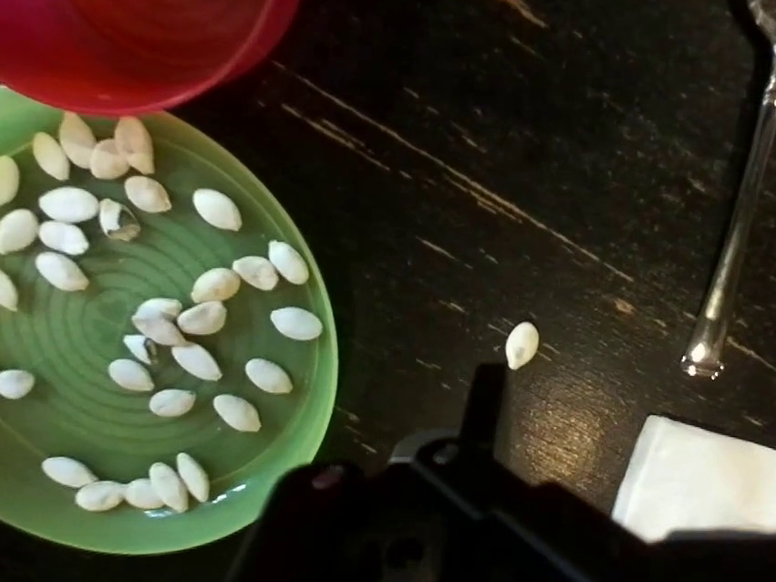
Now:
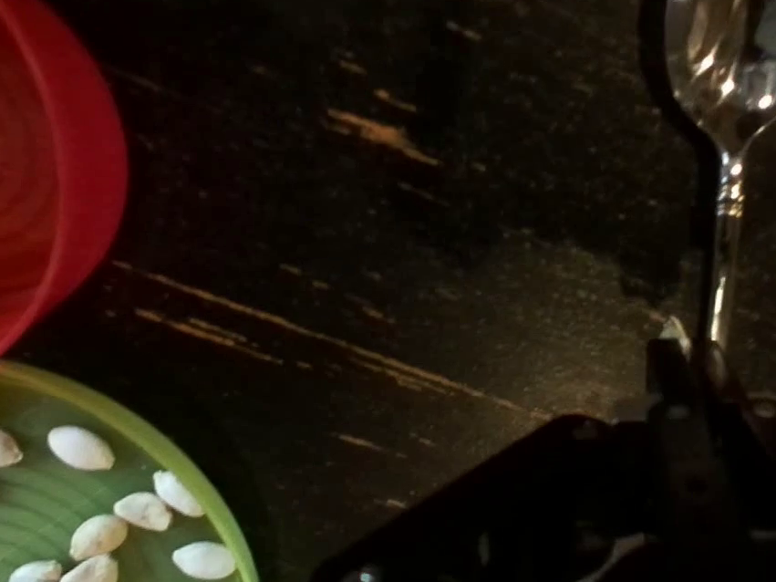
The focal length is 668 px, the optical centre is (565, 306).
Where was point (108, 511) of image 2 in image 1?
[227, 266]
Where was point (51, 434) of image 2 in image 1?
[196, 193]
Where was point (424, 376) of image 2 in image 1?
[499, 202]
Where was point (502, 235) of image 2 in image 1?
[585, 94]
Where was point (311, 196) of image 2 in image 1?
[440, 34]
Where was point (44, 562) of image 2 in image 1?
[168, 299]
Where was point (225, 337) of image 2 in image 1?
[348, 140]
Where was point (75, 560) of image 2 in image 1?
[194, 302]
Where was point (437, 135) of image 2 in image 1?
[549, 1]
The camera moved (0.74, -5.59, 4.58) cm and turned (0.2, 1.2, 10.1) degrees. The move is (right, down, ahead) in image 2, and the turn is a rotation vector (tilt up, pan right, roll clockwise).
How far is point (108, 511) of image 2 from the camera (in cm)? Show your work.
Match in image 1: (227, 266)
Lens distortion: small
Without the rotation = (227, 266) rotated by (-0.2, -1.2, -10.1) degrees = (208, 330)
Parallax in y = 330 - 511 = -181 px
Pixels from centre = 330 - 306 = 24 px
Depth = (focal length * move down - pixels from centre * move ahead) / parallax = (668 * (-5.59) - 24 * 4.58) / (-181) = (-3734.12 - 109.92) / (-181) = -3844.04 / (-181) = 21.2 cm
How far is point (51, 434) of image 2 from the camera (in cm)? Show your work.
Match in image 1: (196, 193)
Lens distortion: small
Without the rotation = (196, 193) rotated by (-0.2, -1.2, -10.1) degrees = (164, 262)
Parallax in y = 262 - 434 = -172 px
Pixels from centre = 262 - 306 = -44 px
Depth = (focal length * move down - pixels from centre * move ahead) / parallax = (668 * (-5.59) - (-44) * 4.58) / (-172) = (-3734.12 - (-201.52)) / (-172) = -3532.6 / (-172) = 20.5 cm
